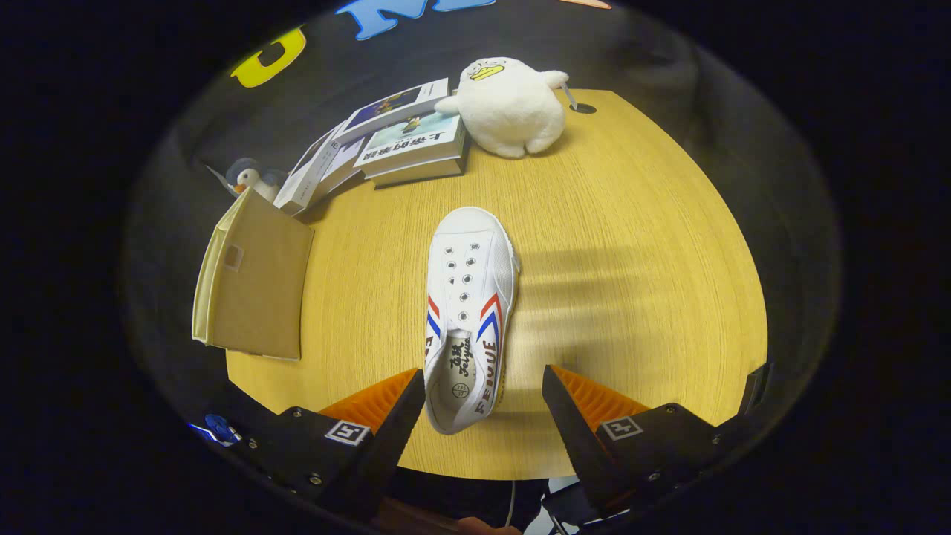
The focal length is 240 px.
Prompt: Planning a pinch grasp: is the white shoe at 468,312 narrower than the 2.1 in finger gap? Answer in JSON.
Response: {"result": false}

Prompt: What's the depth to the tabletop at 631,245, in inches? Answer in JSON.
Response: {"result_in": 9.3}

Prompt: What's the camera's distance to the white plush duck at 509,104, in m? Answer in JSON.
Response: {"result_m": 0.228}

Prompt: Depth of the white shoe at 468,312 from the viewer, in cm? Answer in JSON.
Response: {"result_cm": 20.0}

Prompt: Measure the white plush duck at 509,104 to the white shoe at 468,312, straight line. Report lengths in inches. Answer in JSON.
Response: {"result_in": 11.2}

